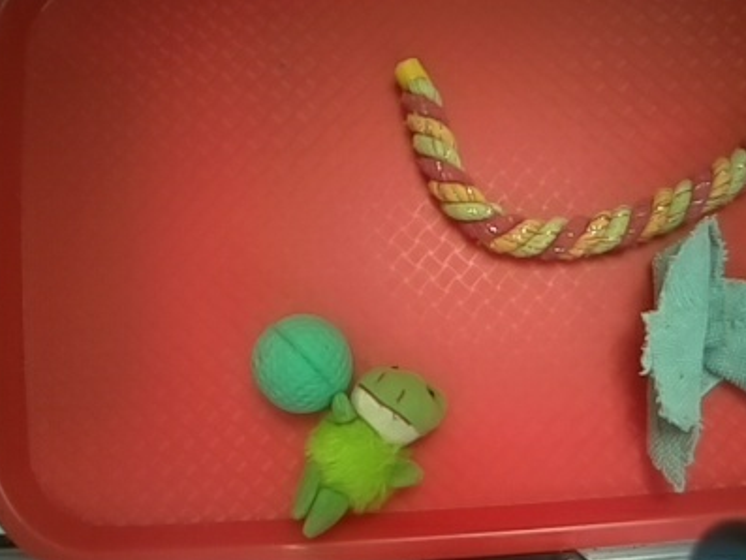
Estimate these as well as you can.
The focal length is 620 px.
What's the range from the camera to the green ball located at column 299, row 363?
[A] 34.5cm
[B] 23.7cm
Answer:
[B]
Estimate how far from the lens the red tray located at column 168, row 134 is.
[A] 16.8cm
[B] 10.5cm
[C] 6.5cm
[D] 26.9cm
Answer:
[D]
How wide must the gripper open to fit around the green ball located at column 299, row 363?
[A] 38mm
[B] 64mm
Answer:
[A]
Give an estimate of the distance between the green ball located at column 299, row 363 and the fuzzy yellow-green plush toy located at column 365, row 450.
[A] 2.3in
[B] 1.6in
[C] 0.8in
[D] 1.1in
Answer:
[B]
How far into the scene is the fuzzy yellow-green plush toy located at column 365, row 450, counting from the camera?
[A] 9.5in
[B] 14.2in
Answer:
[A]
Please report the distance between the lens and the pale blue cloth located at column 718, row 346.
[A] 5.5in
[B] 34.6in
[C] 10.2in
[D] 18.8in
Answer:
[C]
